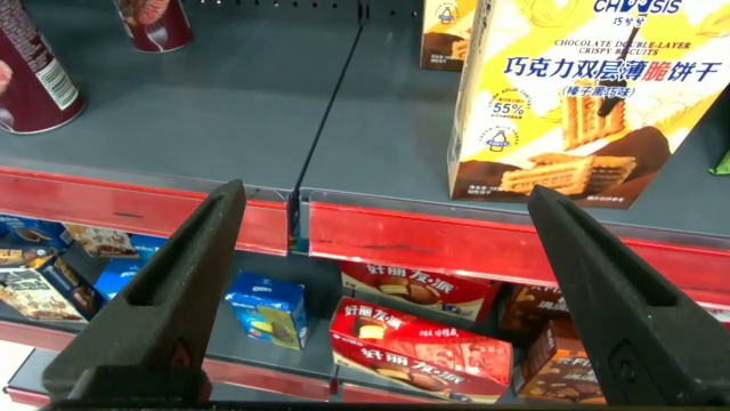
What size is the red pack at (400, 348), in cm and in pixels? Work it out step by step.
Actual size ≈ 24.1 cm
Endpoints: (331, 329), (509, 379)
Size in pixels = √((509 - 331)² + (379 - 329)²) = 185 px
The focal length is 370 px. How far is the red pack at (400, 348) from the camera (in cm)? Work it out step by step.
Depth = focal length × actual size / size in pixels = 370 × 24.1 / 185 = 48.2 cm
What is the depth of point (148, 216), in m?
0.285
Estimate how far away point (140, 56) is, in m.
0.396
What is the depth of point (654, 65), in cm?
17.6
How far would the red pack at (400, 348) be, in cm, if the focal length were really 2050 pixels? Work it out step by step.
Depth = focal length × actual size / size in pixels = 2050 × 24.1 / 185 = 267.1 cm
